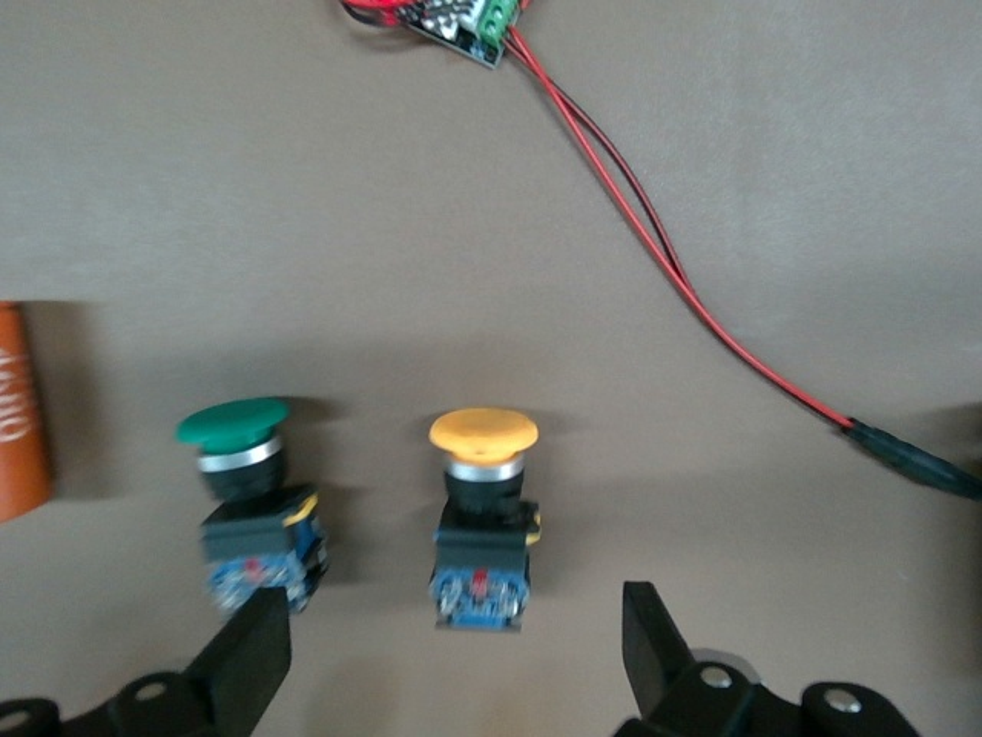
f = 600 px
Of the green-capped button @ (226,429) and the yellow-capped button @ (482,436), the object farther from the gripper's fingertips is the green-capped button.
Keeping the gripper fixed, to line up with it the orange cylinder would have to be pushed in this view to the right.
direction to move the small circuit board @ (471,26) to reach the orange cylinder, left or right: left
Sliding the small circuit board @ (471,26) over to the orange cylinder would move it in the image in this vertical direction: down.
